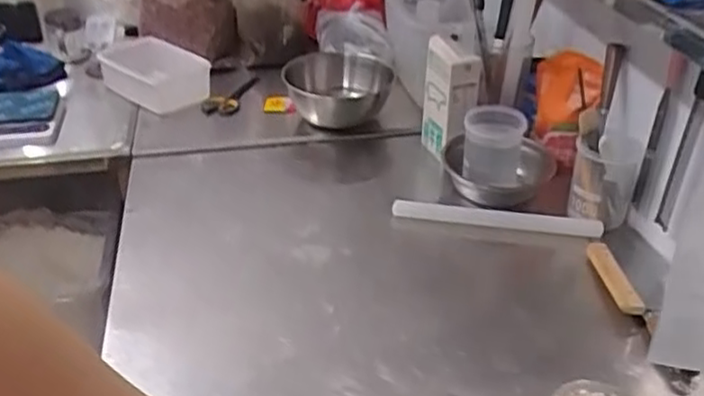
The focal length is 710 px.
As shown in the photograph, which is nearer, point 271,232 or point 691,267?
point 691,267

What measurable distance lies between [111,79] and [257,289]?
27.55 inches

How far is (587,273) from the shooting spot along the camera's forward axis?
1061 millimetres

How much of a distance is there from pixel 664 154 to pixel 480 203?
28.8cm

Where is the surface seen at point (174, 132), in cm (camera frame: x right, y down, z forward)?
(-36.0, -13.2, 143.0)

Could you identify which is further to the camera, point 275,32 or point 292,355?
point 275,32

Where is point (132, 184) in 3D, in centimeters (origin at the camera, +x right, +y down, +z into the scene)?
(-38.8, -2.3, 125.2)

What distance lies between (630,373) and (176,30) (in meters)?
1.145

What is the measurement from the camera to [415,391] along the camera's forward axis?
85.6 cm

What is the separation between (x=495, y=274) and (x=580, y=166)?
208mm

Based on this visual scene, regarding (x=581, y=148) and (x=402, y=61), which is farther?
(x=402, y=61)

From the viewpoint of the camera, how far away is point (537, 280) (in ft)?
3.516

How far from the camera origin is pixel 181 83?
4.981 ft

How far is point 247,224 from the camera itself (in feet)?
3.832

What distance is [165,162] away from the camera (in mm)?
1327

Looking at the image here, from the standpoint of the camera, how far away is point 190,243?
1148 millimetres

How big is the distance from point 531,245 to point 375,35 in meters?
0.694

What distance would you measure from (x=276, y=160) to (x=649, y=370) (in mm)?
781

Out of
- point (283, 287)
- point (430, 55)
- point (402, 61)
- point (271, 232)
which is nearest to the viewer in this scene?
point (283, 287)

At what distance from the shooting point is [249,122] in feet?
4.992

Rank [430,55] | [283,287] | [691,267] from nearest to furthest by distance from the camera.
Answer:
1. [691,267]
2. [283,287]
3. [430,55]

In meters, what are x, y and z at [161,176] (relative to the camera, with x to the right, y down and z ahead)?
(-0.345, -0.038, 1.279)

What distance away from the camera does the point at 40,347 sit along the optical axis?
0.234 meters
